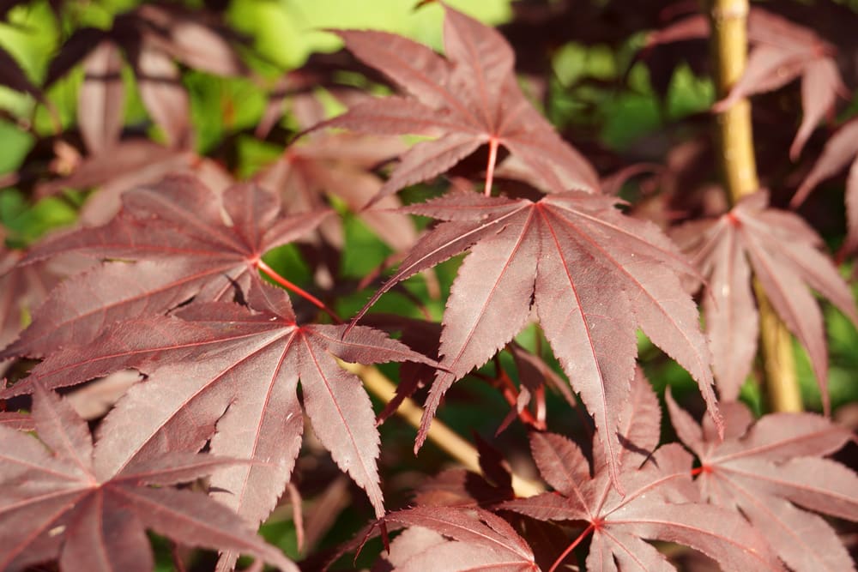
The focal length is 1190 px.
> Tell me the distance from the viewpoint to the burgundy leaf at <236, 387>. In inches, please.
9.8 in
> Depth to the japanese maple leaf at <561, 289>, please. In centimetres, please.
25.2 cm
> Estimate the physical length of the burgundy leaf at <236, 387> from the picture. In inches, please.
3.4 in
